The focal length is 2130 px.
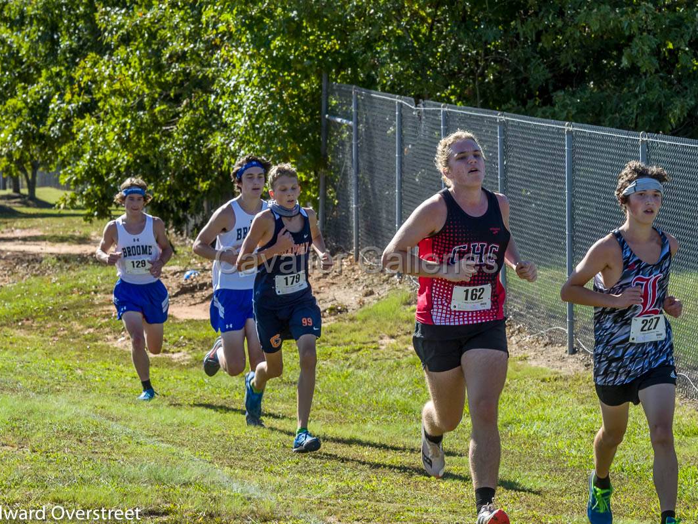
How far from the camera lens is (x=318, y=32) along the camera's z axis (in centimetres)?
3631

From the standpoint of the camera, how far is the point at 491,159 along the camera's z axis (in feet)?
84.4

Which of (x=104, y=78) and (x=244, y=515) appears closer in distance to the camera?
(x=244, y=515)

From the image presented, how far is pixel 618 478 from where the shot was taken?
14.8 m

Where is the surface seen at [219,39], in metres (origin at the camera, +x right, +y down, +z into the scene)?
(-2.43, -4.20, 40.17)

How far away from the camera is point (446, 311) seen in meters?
11.9

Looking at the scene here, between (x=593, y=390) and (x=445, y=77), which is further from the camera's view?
(x=445, y=77)

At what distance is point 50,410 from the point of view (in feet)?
55.7

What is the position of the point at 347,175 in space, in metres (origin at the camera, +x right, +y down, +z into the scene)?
(-0.02, -1.48, 36.44)

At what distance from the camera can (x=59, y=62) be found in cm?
4940

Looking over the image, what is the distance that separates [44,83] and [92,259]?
4.50 meters

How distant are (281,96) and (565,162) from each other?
577 inches

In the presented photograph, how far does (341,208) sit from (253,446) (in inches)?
857

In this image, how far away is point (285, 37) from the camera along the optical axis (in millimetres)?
35567

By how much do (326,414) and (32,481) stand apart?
902cm

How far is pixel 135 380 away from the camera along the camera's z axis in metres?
23.6

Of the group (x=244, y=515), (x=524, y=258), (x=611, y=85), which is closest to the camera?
(x=244, y=515)

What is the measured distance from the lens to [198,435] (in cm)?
1640

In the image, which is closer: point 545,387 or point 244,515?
point 244,515

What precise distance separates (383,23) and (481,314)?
73.8 feet

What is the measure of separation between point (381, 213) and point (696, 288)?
585 inches

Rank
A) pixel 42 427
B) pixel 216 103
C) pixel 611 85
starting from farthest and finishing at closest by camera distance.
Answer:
pixel 216 103 → pixel 611 85 → pixel 42 427

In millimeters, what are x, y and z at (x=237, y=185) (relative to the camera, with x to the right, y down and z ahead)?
(-982, -670, 18801)
